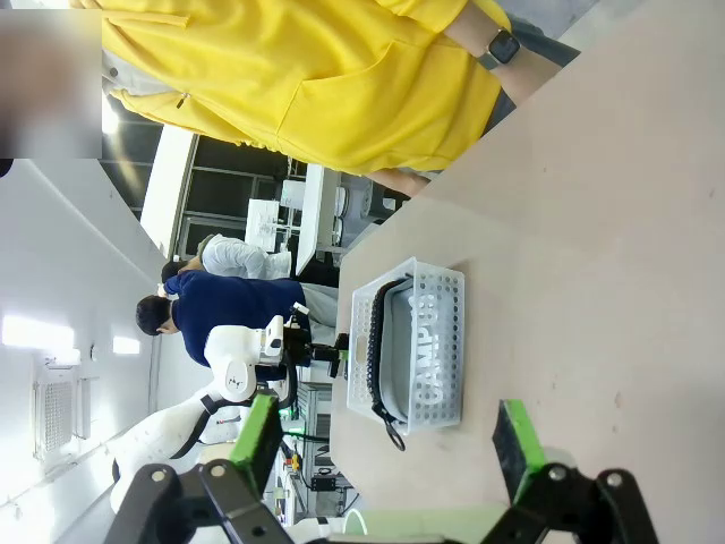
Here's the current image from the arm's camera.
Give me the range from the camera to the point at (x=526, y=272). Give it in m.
0.4 m
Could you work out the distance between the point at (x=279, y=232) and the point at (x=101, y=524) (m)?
3.8 m
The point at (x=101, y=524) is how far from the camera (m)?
2.7 m
